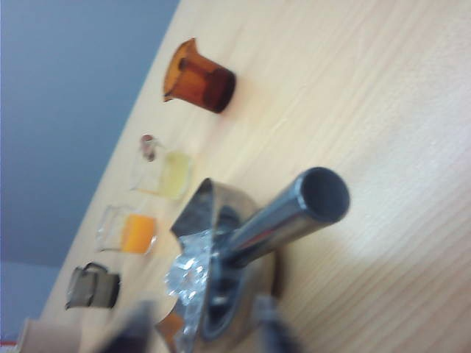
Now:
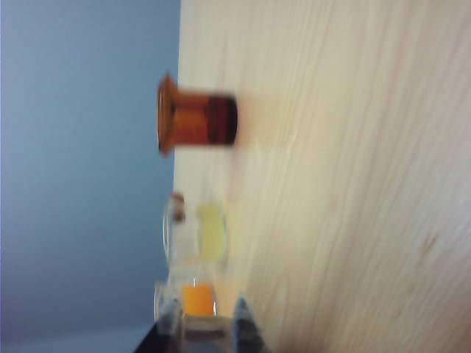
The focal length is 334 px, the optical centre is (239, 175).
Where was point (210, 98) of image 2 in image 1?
[215, 70]
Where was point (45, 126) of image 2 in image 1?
out of view
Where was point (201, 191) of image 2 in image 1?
[166, 142]
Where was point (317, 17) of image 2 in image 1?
[324, 54]
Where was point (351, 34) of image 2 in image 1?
[342, 75]
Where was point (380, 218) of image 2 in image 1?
hidden
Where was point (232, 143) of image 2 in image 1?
[219, 112]
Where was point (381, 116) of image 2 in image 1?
[343, 127]
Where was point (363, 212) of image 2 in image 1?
hidden
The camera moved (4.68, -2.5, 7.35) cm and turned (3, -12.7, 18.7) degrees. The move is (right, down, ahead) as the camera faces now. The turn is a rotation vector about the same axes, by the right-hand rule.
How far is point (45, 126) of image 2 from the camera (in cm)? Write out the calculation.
Match in image 1: out of view, so can't triangulate
Estimated depth: about 147.4 cm
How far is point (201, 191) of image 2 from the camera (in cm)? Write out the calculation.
Match in image 1: (166, 142)
Lens distortion: small
Without the rotation = (166, 142) rotated by (-3, 12.7, -18.7) degrees = (236, 173)
Parallax in x = 236 - 201 = 35 px
Pixels from centre = 236 - 239 = -3 px
Depth = (focal length * move right - pixels from centre * move ahead) / parallax = (334 * 4.68 - (-3) * 7.35) / 35 = (1563.12 - (-22.05)) / 35 = 1585.17 / 35 = 45.3 cm
